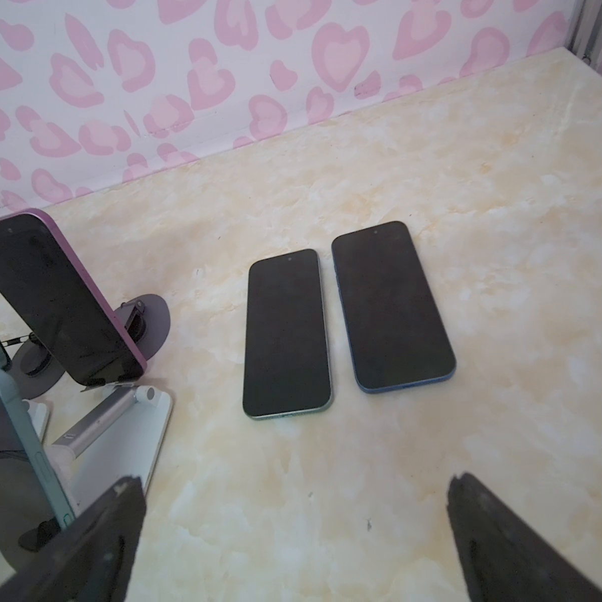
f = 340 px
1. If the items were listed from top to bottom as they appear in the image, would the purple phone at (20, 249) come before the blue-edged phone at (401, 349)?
yes
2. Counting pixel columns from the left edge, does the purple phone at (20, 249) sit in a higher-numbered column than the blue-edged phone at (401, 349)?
no
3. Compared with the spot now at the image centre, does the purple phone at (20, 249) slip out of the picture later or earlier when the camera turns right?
earlier
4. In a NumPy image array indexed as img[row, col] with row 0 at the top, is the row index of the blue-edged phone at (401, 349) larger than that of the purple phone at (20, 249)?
yes
